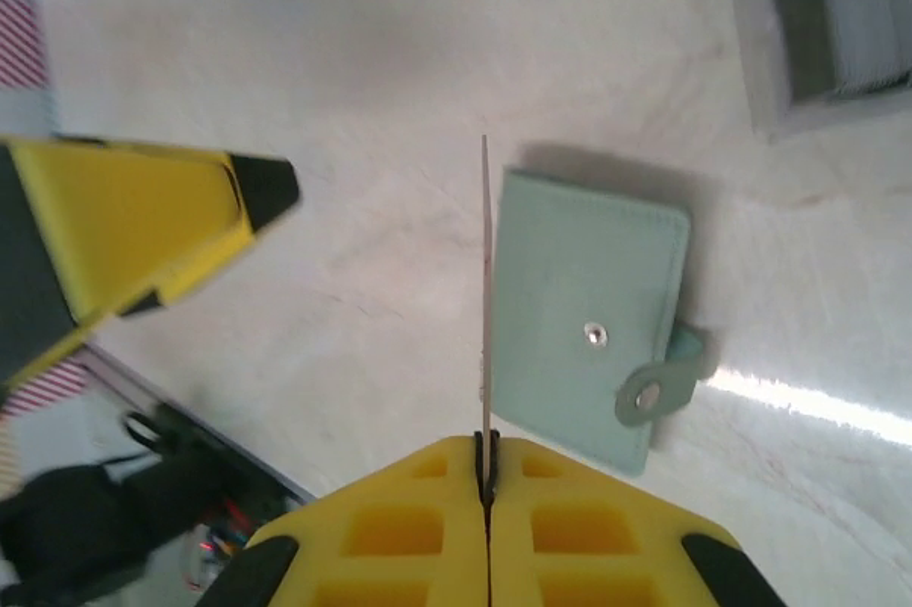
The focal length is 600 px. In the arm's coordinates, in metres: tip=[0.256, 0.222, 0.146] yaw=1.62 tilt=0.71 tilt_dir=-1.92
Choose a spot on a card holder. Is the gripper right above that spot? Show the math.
Card holder: pixel (584, 321)
Where the gripper would land: (740, 285)
Offset right in the image ≈ -0.050 m
Offset up in the image ≈ -0.018 m
Image right, in the arm's axes = (cos(yaw), sin(yaw)) = (cos(1.62), sin(1.62)) = (-0.049, 0.999)
Image up, in the arm's axes = (-sin(yaw), cos(yaw)) = (-0.999, -0.049)
Move = offset right × image right + offset up × image up = -0.050 × (-0.049, 0.999) + (-0.018) × (-0.999, -0.049) = (0.020, -0.049) m
Target = tip + move = (0.256, 0.222) + (0.020, -0.049) = (0.276, 0.173) m
Length of the move = √(0.020² + (-0.049)²) = 0.053 m
Lined up (within 0.02 m)? 0.053 ≥ 0.02, so no
